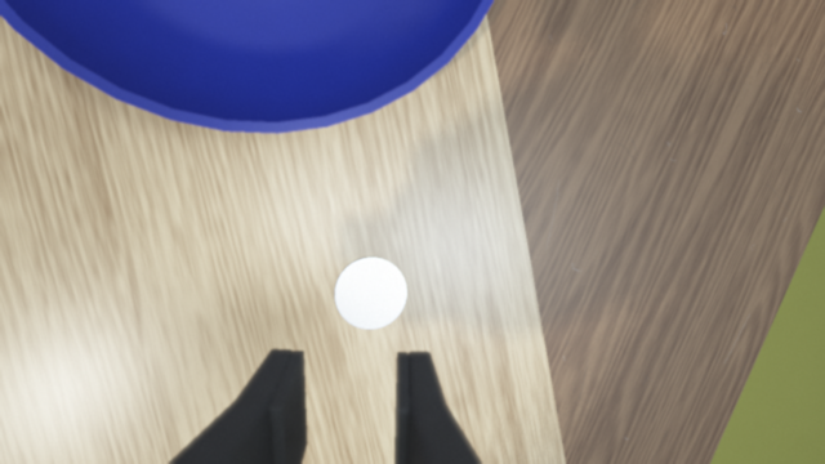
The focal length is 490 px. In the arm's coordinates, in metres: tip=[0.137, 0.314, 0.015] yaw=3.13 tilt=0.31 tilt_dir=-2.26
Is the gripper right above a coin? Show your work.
Coin: at (370, 293)
Where the gripper would land: (333, 327)
Gap right in the picture: about 0.013 m
Gap up in the picture: about 0.012 m
Picture right, in the arm's axes = (cos(yaw), sin(yaw)) = (cos(3.13), sin(3.13)) = (-1.000, 0.012)
Picture up, in the arm's axes = (-sin(yaw), cos(yaw)) = (-0.012, -1.000)
Move = gap right * picture right + gap up * picture up = 0.013 * (-1.000, 0.012) + 0.012 * (-0.012, -1.000) = (-0.013, -0.012) m
Target = tip + move = (0.137, 0.314) + (-0.013, -0.012) = (0.124, 0.302) m
Distance to move = sqrt((-0.013)^2 + (-0.012)^2) = 0.018 m
Lined up (within 0.02 m)? 0.018 < 0.02, so yes
